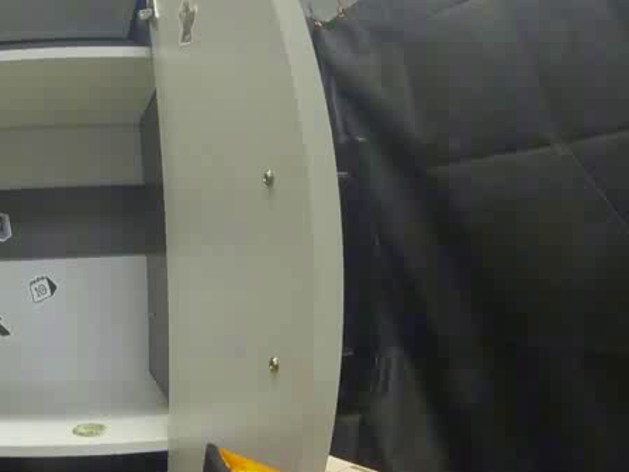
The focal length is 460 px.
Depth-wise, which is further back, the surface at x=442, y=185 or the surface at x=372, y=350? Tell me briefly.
My answer is the surface at x=372, y=350.
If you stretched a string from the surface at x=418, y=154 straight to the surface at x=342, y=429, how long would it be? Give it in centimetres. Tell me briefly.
76.9 cm
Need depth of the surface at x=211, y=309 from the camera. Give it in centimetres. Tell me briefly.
The camera is 27.5 cm from the surface at x=211, y=309.
